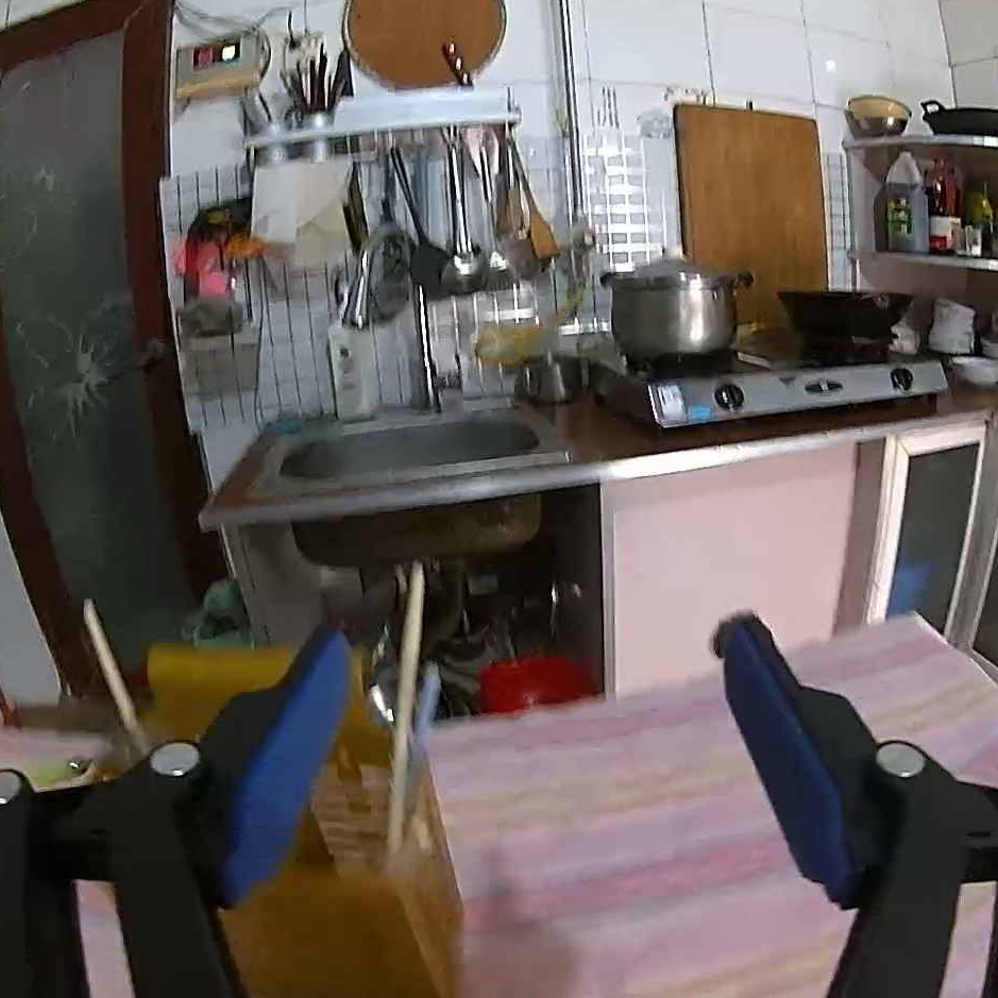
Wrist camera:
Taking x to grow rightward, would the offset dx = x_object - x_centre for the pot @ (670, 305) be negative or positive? positive
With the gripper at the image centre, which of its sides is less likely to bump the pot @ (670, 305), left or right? left
